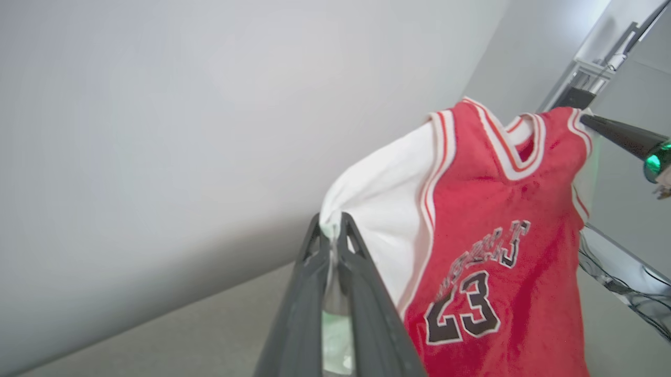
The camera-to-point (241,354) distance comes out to 26.5 centimeters.
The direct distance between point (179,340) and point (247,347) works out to 7.1 centimeters.
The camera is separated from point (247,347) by 27.2 centimeters.
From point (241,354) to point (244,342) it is 1.3 centimeters.
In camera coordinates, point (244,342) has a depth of 27.6 centimeters.
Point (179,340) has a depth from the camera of 26.6 centimeters.
